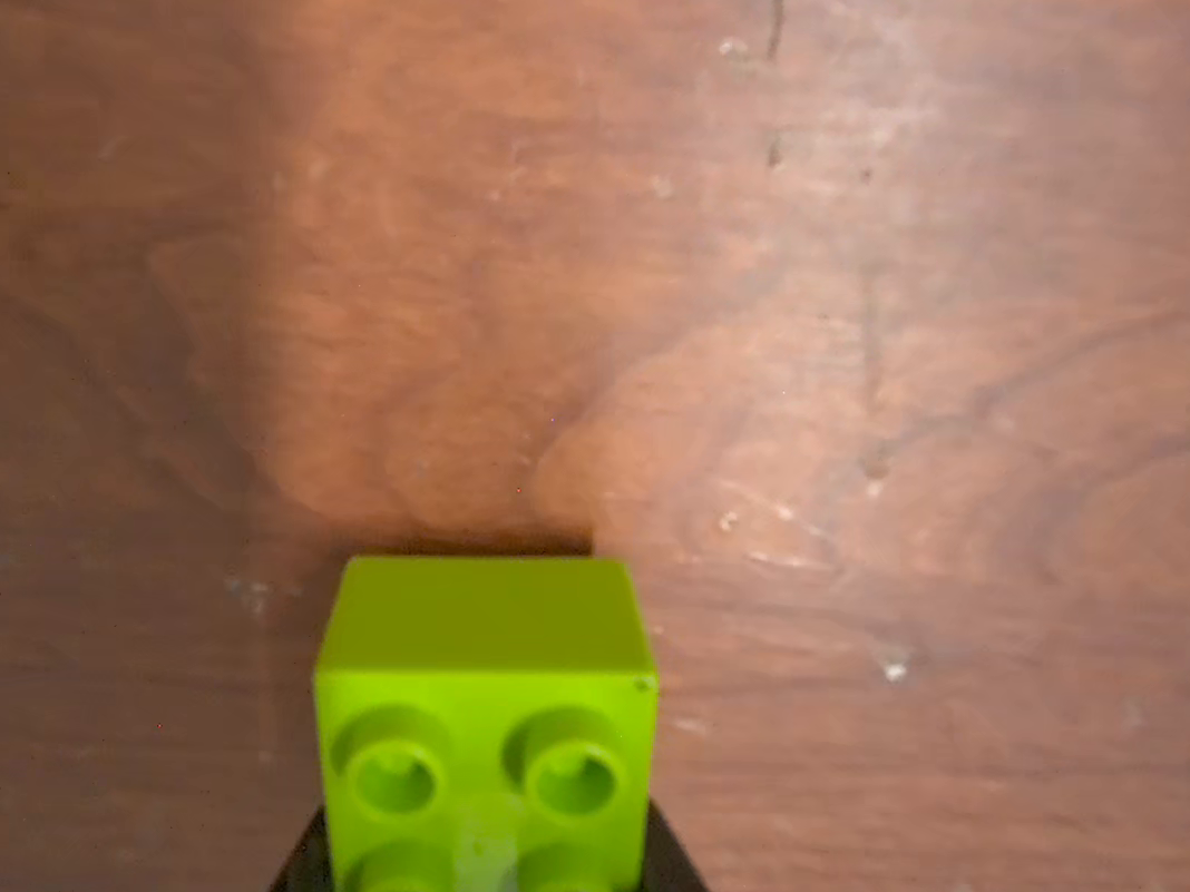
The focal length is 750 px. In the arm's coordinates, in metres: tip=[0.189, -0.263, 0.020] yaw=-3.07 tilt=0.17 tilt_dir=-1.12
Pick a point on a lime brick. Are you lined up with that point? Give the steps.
Lime brick: pixel (486, 725)
Spot straight below the gripper: (494, 821)
Gap right in the picture ~ 0.001 m
Gap up in the picture ~ 0.027 m
Picture right, in the arm's axes = (cos(yaw), sin(yaw)) = (cos(-3.07), sin(-3.07)) = (-0.997, -0.072)
Picture up, in the arm's axes = (-sin(yaw), cos(yaw)) = (0.072, -0.997)
Move = gap right * picture right + gap up * picture up = 0.001 * (-0.997, -0.072) + 0.027 * (0.072, -0.997) = (0.001, -0.027) m
New position = tip + move = (0.189, -0.263) + (0.001, -0.027) = (0.190, -0.290) m
Distance to move = sqrt(0.001**2 + (-0.027)**2) = 0.027 m
Lined up (within 0.02 m)? 0.027 >= 0.02, so no
